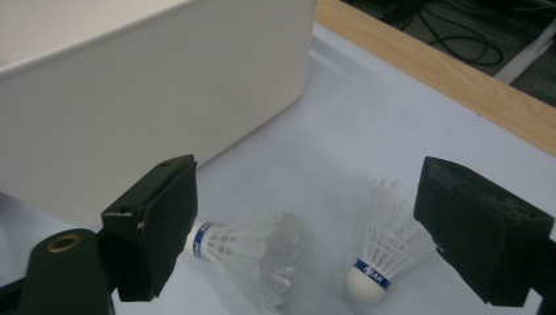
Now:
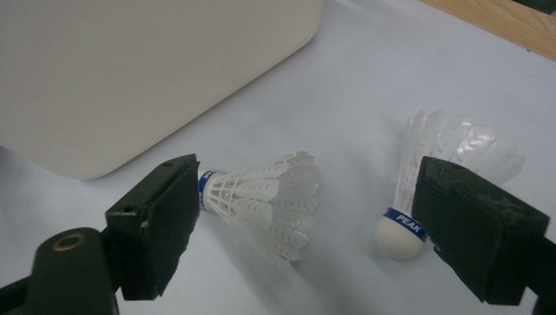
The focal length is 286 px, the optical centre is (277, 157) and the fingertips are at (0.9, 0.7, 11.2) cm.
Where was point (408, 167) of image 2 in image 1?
[373, 226]
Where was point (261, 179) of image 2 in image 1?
[251, 239]
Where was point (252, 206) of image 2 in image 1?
[242, 261]
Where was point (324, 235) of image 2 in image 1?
[304, 281]
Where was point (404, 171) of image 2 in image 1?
[370, 228]
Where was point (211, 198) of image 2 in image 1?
[207, 249]
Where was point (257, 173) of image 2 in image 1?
[248, 232]
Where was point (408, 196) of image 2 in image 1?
[373, 249]
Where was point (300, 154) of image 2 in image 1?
[285, 216]
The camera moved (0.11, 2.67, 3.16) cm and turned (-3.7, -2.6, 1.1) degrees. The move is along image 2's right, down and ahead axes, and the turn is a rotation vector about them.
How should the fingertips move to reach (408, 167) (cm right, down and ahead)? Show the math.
Same point in image 1: (373, 226)
Lens distortion: small
With the camera's turn undone = (373, 226) rotated by (3.7, 2.6, -1.1) degrees = (387, 206)
Parallax in y = 206 - 167 = 39 px
Pixels from centre = 206 - 157 = 49 px
Depth = (focal length * move down - pixels from centre * move ahead) / parallax = (286 * 2.67 - 49 * 3.16) / 39 = (763.62 - 154.84) / 39 = 608.78 / 39 = 15.6 cm
Right of the camera = (x - centre x) * depth / focal length = (408 - 277) * 15.6 / 286 = 7.1 cm
Down from the camera = (y - centre y) * depth / focal length = (167 - 157) * 15.6 / 286 = 0.5 cm
From the fingertips = (right, down, depth) - fingertips = (7.1, 0.5, 15.6) - (0.9, 0.7, 11.2) = (6.2, -0.2, 4.4) cm
Between the fingers? no
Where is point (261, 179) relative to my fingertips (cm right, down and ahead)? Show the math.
Same point in image 1: (251, 239)
Lens distortion: small
With the camera's turn undone = (251, 239) rotated by (3.7, 2.6, -1.1) degrees = (266, 219)
Parallax in y = 219 - 179 = 40 px
Pixels from centre = 219 - 157 = 62 px
Depth = (focal length * move down - pixels from centre * move ahead) / parallax = (286 * 2.67 - 62 * 3.16) / 40 = (763.62 - 195.92) / 40 = 567.7 / 40 = 14.2 cm
Right of the camera = (x - centre x) * depth / focal length = (261 - 277) * 14.2 / 286 = -0.8 cm
Down from the camera = (y - centre y) * depth / focal length = (179 - 157) * 14.2 / 286 = 1.1 cm
From the fingertips = (right, down, depth) - fingertips = (-0.8, 1.1, 14.2) - (0.9, 0.7, 11.2) = (-1.7, 0.4, 3.0) cm
Between the fingers? no
